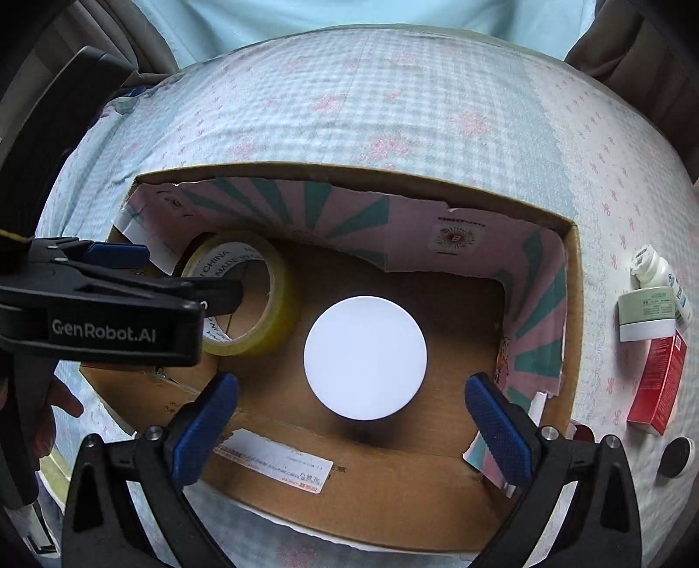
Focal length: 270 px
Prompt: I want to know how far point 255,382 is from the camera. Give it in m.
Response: 0.199 metres.

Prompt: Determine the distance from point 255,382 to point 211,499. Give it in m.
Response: About 0.110 metres, straight-line.

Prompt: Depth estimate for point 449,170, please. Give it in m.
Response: Maybe 0.211 metres.

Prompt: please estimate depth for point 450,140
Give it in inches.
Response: Point 450,140 sits about 8.6 inches away.

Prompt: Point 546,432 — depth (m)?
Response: The depth is 0.062 metres.

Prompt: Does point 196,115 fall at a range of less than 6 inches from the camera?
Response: No.

